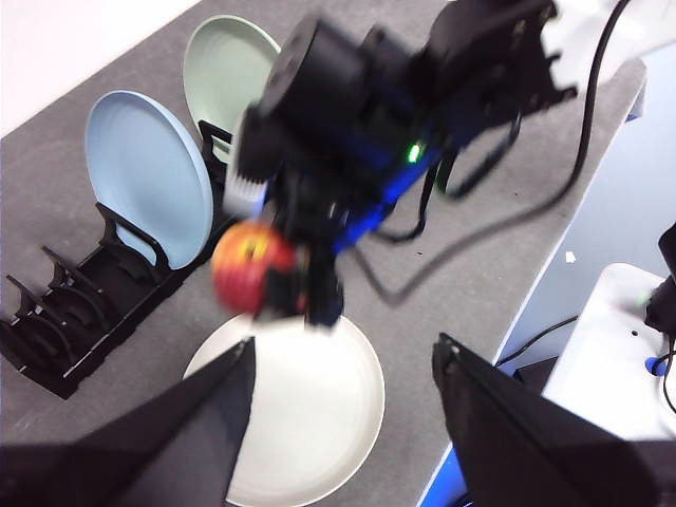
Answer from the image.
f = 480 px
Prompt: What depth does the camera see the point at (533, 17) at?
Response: 8.8in.

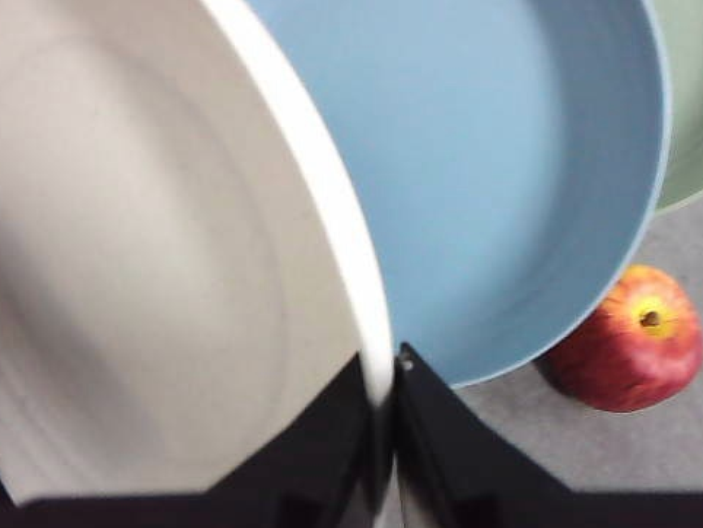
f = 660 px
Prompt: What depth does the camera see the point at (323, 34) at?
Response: 10.6in.

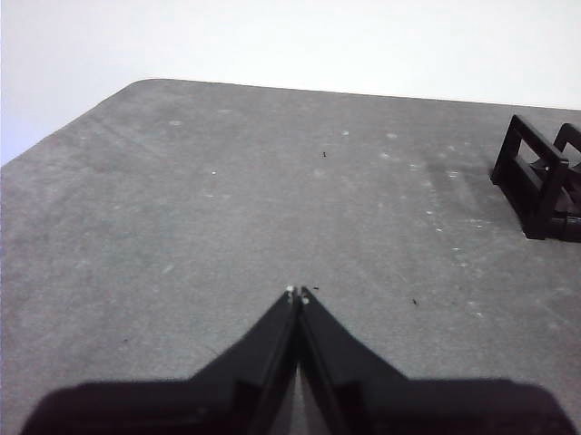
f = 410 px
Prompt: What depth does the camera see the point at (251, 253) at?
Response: 13.3in.

